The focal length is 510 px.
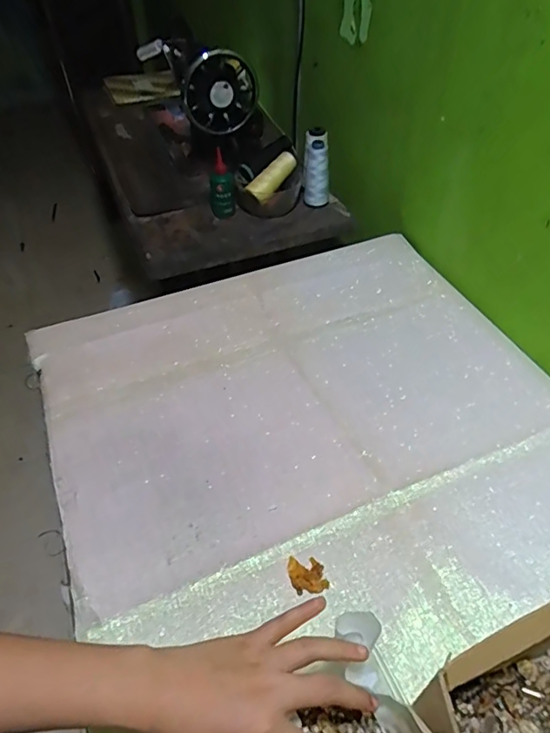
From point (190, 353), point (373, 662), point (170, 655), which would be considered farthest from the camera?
point (190, 353)

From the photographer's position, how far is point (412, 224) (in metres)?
0.825

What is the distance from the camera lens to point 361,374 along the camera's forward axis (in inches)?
26.19

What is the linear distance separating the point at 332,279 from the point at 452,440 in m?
0.318

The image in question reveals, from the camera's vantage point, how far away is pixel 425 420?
0.616 metres

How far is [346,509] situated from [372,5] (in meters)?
0.725

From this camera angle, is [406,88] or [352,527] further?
[406,88]

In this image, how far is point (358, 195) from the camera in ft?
2.969

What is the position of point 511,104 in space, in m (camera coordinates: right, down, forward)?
(0.268, -0.297, 0.580)

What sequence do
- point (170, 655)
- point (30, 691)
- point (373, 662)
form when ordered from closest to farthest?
1. point (30, 691)
2. point (170, 655)
3. point (373, 662)

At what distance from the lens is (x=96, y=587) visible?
48.5cm

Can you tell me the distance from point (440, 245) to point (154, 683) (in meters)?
0.678

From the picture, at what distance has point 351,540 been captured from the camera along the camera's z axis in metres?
0.515

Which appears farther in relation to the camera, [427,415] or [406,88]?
[406,88]

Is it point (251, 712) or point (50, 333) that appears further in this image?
point (50, 333)

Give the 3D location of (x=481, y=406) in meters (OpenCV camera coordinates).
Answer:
(0.252, 0.049, 0.624)

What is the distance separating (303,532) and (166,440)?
198mm

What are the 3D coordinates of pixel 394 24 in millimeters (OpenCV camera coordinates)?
(174, -497, 746)

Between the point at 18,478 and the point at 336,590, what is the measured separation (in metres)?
1.119

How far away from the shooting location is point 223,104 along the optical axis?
88.2 cm

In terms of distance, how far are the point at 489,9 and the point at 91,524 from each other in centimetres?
71.0

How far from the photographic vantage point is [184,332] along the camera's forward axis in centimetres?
73.2

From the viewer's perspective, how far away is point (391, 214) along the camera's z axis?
0.858 m
